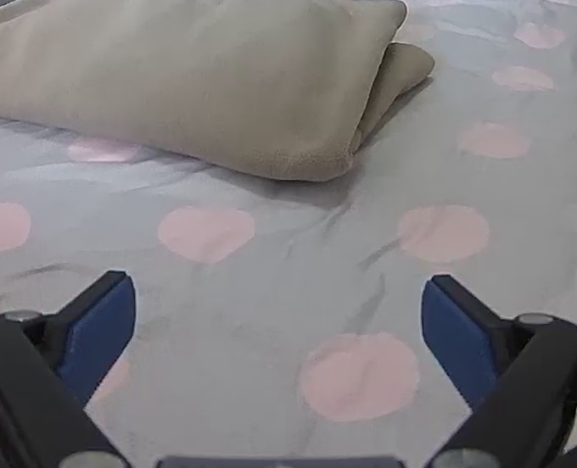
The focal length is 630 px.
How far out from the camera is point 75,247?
0.452 meters

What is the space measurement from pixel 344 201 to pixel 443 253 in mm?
92

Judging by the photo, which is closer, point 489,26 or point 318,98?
point 318,98

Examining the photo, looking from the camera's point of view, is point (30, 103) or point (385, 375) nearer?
point (385, 375)

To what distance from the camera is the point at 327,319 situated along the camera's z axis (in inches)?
15.74

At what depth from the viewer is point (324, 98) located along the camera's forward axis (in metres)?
0.558

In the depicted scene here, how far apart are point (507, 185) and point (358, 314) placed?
0.624ft

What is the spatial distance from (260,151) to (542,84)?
33.7cm

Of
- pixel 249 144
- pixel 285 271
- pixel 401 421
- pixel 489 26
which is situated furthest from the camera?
pixel 489 26

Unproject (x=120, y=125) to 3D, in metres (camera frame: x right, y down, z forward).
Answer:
(-0.155, -0.097, 0.564)

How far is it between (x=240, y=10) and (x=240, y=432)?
0.475 m

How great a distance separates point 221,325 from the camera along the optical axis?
0.397 metres

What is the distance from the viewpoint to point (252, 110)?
55.0 cm

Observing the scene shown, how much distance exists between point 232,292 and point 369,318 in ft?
0.301

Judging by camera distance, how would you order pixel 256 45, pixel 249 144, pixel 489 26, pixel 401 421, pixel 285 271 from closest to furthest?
pixel 401 421
pixel 285 271
pixel 249 144
pixel 256 45
pixel 489 26

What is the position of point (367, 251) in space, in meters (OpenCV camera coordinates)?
(0.056, 0.013, 0.449)

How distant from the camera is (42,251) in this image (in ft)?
1.465

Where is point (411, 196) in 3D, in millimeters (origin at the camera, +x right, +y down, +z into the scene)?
(97, -29, 494)

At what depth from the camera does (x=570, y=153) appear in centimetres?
53.3

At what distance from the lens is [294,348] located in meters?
0.382

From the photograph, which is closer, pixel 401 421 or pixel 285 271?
pixel 401 421

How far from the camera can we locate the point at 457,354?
11.5 centimetres

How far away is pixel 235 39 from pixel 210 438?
0.417 metres
